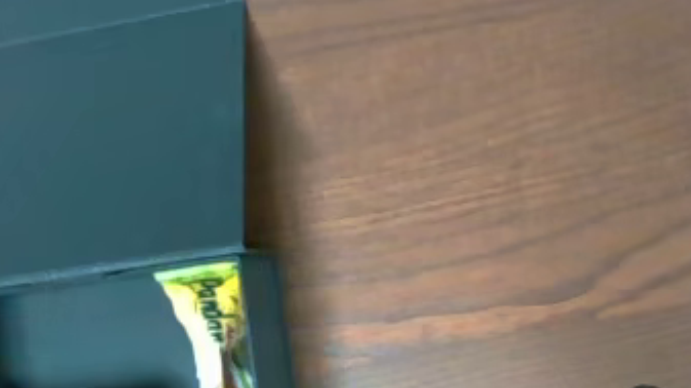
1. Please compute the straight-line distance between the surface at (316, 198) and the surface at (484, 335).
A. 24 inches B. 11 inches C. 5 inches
C
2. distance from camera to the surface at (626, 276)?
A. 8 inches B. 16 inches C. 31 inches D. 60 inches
B
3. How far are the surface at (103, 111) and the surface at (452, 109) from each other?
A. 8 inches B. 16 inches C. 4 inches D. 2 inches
A
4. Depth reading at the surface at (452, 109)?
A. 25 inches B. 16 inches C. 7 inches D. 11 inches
B
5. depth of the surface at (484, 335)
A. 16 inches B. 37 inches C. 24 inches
A
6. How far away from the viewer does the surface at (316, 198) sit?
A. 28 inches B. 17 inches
B
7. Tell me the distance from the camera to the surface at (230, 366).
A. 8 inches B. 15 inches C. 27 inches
B
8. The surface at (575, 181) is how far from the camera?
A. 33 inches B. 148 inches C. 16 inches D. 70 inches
C
